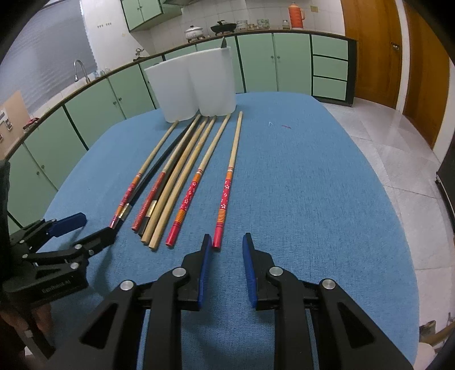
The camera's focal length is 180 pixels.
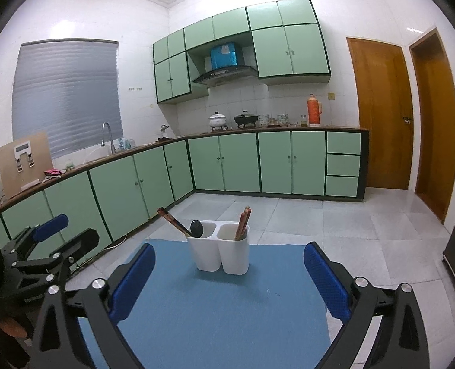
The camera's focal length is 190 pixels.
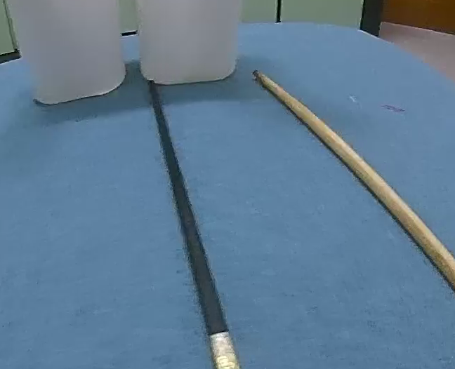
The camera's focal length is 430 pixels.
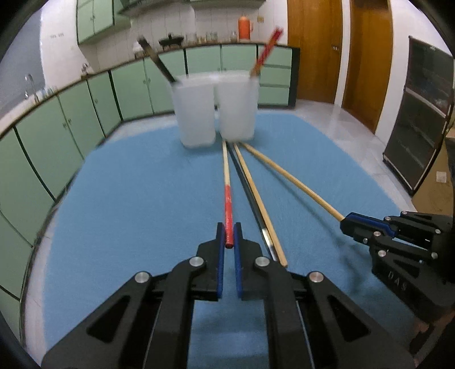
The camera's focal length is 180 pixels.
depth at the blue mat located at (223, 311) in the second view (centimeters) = 32.4
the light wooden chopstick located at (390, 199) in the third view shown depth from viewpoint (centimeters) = 17.7
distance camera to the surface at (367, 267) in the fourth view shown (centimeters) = 13.2
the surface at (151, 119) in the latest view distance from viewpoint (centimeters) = 177.8
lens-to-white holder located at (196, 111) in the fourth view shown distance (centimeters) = 25.8
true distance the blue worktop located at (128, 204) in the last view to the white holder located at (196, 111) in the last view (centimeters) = 17.6
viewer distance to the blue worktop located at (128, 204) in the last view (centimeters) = 21.3
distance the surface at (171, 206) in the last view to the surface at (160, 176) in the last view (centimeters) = 6.7
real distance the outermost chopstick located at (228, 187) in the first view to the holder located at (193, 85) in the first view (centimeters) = 19.7
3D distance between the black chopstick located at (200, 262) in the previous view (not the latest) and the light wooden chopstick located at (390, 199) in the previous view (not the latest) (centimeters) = 8.8
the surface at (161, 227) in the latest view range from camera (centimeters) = 18.7
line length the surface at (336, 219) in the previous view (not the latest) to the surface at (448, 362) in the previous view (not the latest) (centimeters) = 7.3
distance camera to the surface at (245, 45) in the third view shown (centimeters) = 34.1
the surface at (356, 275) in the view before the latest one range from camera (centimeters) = 14.8
